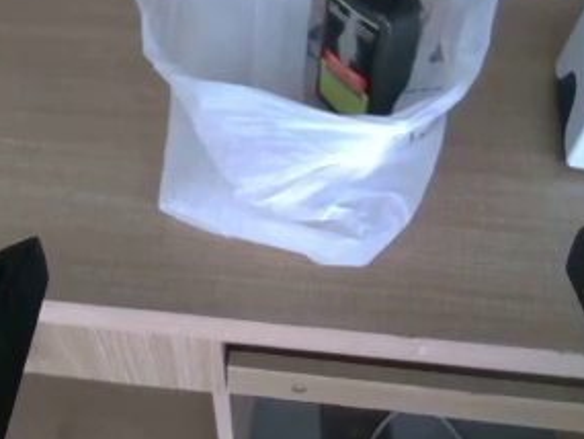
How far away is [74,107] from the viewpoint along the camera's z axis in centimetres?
49.1

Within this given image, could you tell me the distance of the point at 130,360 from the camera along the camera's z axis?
0.471 metres

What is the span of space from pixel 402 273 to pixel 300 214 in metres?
0.087

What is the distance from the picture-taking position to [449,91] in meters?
0.368

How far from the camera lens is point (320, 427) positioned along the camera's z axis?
104.2 cm

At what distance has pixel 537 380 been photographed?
464 millimetres

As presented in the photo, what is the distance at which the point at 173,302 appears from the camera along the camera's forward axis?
1.284 feet

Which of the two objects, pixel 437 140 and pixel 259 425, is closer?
pixel 437 140

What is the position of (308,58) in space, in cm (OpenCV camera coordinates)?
(0.9, -11.6, 51.9)

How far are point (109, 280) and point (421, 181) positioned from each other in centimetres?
18.9

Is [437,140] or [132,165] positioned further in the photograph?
[132,165]

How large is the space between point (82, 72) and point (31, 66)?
0.041 metres

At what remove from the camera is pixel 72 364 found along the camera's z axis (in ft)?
1.593

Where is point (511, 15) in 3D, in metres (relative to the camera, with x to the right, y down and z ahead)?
(0.175, -0.163, 0.590)

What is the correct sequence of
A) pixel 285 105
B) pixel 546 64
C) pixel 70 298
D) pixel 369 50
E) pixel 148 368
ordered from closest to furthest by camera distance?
pixel 285 105 → pixel 70 298 → pixel 369 50 → pixel 148 368 → pixel 546 64

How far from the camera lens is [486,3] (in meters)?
0.454

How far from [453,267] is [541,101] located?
17.4 centimetres

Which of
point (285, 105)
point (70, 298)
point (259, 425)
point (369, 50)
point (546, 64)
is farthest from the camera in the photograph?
point (259, 425)

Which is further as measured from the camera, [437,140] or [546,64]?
[546,64]

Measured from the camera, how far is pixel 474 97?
525 millimetres

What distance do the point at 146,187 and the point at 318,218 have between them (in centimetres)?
13.9

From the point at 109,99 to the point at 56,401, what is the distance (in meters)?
0.563

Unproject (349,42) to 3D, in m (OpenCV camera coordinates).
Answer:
(0.034, -0.110, 0.447)
